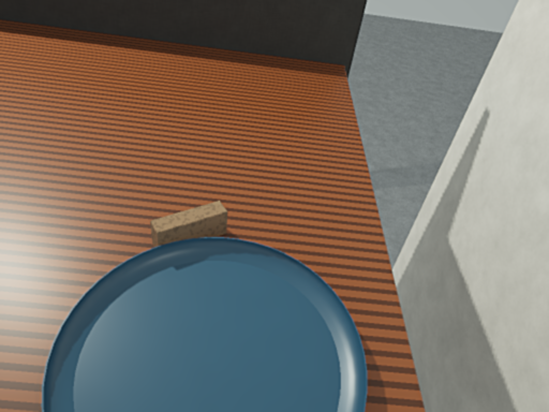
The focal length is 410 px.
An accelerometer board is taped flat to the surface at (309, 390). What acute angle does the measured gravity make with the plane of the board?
90 deg
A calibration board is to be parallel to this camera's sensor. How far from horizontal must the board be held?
49 deg
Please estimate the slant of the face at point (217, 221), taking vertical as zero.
1 deg
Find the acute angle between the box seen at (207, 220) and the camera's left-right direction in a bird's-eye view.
32 deg
